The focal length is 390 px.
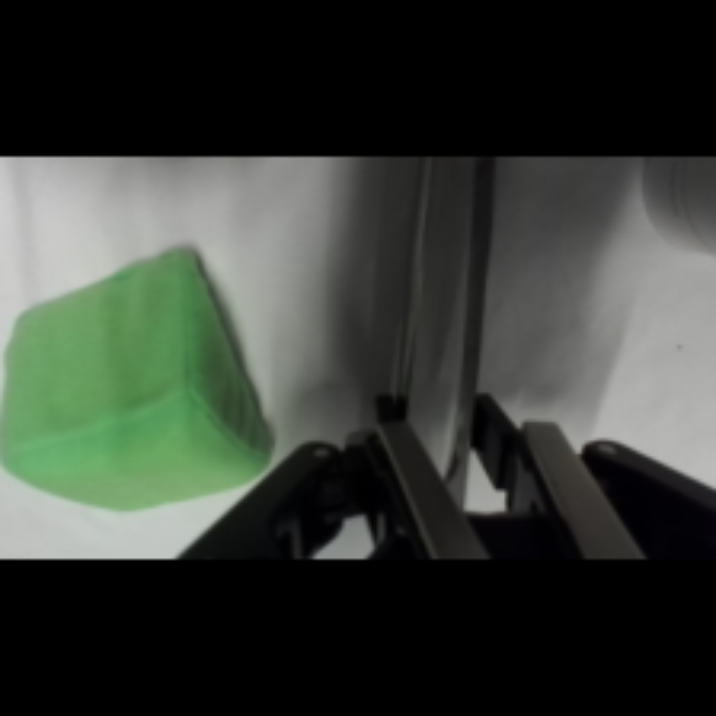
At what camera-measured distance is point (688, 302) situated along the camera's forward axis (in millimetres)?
163

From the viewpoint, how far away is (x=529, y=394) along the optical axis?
6.92 inches

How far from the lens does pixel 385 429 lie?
0.11 metres

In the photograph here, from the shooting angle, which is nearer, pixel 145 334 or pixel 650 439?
pixel 145 334

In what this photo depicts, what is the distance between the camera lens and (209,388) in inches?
5.44

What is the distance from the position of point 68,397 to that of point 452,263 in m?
0.15

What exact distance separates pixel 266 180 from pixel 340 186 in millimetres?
28

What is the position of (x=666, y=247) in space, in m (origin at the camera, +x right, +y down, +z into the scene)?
(0.124, -0.047, 0.157)

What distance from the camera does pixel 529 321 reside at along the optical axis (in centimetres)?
16.6

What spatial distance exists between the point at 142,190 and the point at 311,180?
6.6 centimetres

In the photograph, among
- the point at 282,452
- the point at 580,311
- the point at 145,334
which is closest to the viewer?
the point at 145,334

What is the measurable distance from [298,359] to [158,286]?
0.202 ft

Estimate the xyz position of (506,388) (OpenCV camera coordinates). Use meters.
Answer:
(0.067, 0.012, 0.175)

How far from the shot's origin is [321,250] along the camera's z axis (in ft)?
0.51

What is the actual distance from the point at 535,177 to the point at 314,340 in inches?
4.27

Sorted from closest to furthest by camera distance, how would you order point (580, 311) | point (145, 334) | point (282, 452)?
point (145, 334) → point (580, 311) → point (282, 452)

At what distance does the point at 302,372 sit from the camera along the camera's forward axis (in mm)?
172

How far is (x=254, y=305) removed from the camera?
16.3 cm

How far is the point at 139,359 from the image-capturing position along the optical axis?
0.450 ft

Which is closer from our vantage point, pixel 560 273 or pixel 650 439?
pixel 560 273

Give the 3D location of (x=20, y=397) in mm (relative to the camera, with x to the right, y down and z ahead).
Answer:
(-123, 13, 140)

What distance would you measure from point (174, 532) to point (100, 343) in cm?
11.2

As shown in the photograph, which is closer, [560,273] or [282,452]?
[560,273]
